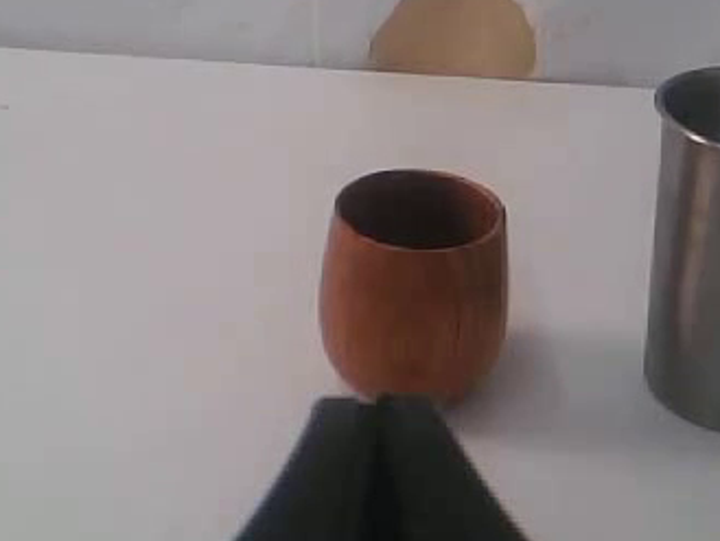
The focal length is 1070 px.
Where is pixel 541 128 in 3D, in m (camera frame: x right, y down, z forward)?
(0.111, -0.087, 0.652)

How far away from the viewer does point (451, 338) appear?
39.0 centimetres

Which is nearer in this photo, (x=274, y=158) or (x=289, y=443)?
(x=289, y=443)

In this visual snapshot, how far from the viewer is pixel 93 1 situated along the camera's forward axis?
0.698 metres

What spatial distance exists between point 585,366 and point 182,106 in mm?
322

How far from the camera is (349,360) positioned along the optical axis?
1.334ft

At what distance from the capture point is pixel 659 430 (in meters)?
0.412

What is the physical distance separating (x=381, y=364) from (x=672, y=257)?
11.1cm

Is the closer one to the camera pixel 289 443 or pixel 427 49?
pixel 289 443

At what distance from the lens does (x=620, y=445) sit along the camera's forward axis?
0.404m

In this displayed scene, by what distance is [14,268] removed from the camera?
0.491 metres

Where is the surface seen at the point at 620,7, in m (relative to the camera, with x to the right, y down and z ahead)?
(0.167, -0.168, 0.678)

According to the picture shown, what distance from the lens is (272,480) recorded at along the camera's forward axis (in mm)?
383

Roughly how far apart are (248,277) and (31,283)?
9.6 cm

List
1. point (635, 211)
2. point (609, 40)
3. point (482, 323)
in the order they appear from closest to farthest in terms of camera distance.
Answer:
point (482, 323) → point (635, 211) → point (609, 40)

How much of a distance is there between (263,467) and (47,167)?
0.261 meters

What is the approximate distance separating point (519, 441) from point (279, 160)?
0.252 m

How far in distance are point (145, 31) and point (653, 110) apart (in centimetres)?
33.7

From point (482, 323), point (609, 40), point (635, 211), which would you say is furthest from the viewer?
point (609, 40)

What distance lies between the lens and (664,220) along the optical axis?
1.263ft

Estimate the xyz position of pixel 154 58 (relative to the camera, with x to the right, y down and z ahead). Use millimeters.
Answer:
(-139, -143, 718)

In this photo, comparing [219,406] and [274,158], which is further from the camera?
[274,158]

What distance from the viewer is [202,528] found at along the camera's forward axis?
1.190 ft
